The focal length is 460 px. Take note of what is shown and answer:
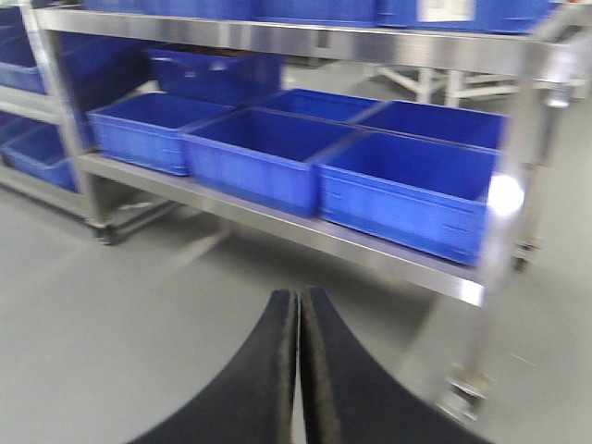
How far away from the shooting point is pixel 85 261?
1771 mm

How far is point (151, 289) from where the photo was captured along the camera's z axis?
162.0 cm

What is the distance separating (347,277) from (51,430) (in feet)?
3.26

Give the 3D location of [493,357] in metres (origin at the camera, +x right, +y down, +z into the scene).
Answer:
(0.562, 0.426, 1.308)

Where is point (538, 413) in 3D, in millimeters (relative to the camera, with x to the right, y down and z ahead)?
(606, 515, 1147)

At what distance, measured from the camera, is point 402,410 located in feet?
0.22

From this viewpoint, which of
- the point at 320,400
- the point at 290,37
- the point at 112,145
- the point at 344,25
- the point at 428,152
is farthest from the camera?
the point at 112,145

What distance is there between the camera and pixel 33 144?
2.16m

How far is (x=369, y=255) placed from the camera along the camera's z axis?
1115mm

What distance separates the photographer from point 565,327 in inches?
55.40

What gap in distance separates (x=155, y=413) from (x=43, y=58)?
117.9 cm

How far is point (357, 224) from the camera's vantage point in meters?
1.19

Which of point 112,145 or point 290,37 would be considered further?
point 112,145

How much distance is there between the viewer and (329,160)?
1.21 metres

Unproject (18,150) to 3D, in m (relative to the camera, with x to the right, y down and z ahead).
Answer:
(-1.263, -0.261, 2.106)

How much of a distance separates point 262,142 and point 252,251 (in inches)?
17.37

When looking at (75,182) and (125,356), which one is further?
(75,182)

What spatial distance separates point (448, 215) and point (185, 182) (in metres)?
0.84

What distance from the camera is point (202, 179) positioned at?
4.785ft

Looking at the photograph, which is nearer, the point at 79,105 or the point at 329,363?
the point at 329,363

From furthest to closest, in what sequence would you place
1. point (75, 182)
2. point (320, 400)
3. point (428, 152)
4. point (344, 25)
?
1. point (75, 182)
2. point (428, 152)
3. point (344, 25)
4. point (320, 400)

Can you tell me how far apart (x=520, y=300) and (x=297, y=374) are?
1.61 meters

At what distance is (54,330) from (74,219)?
725mm
